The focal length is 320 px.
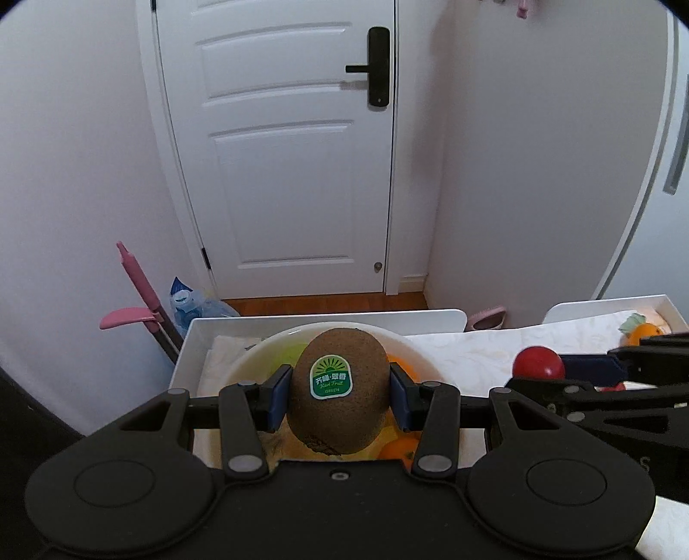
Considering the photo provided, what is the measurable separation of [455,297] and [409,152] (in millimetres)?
523

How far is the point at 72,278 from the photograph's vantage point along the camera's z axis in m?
0.55

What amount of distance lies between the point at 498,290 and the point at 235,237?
969 millimetres

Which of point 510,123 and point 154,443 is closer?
point 154,443

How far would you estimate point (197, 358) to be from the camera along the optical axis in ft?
0.92

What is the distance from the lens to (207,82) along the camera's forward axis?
31.31 inches

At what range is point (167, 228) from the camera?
103.7 centimetres

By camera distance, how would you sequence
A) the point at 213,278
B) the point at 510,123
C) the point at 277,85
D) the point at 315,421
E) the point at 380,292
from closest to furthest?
the point at 315,421, the point at 510,123, the point at 277,85, the point at 213,278, the point at 380,292

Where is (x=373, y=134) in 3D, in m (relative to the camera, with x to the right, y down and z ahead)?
(0.109, -0.539, 0.963)

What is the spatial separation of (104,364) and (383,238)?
106.8cm

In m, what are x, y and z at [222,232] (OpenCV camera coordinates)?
(-0.468, -0.257, 1.196)

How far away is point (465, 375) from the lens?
0.28 metres

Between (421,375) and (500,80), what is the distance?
2.355 ft

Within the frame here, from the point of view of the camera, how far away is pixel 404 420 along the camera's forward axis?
10.6 cm

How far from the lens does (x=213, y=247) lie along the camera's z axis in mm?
1242

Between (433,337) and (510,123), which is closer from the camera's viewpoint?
(433,337)

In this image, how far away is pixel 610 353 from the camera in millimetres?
126

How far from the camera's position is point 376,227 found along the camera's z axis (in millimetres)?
1220

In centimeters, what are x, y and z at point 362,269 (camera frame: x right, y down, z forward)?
(9.2, -12.3, 136.1)

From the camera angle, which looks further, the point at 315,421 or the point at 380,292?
the point at 380,292

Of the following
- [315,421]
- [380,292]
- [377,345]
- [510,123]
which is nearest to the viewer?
[315,421]

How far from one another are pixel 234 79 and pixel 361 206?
2.116 ft

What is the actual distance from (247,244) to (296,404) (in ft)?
3.94
